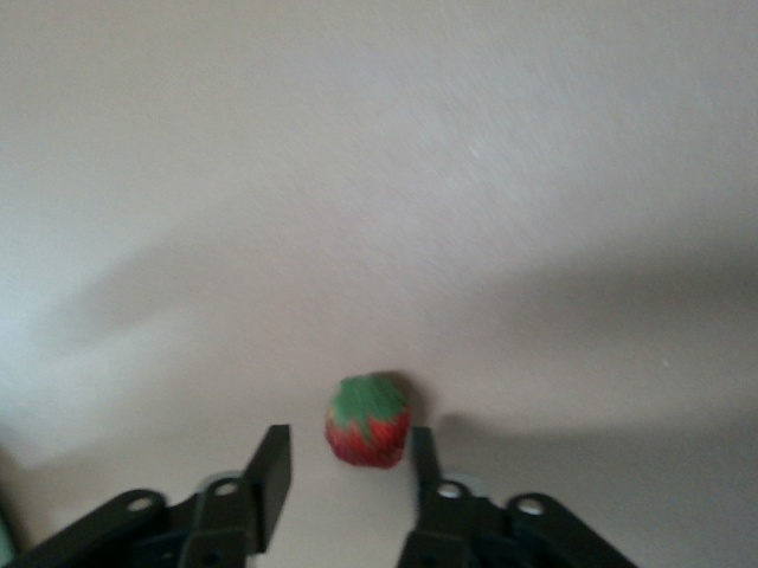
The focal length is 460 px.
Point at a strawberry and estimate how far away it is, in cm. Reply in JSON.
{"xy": [367, 417], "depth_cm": 16.3}
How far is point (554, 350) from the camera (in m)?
0.153
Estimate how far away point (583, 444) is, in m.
0.154
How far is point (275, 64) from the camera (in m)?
0.183
